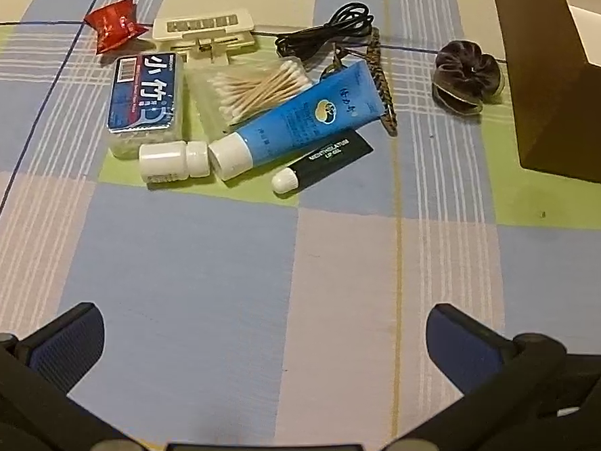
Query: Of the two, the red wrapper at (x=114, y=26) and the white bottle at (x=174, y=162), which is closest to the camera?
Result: The white bottle
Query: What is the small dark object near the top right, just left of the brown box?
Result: It looks like a dark fabric hair scrunchie.
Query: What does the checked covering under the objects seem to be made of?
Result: It seems to be made of woven fabric.
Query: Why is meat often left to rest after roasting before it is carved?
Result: Resting helps the meat keep its juices when it is cut.
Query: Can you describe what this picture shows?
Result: A gripper's two dark fingers reach over a checked cloth scattered with small items, including tubes, cotton swabs, a white bottle, a black cable and a brown box.
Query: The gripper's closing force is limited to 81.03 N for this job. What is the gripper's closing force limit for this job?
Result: 81.03 N
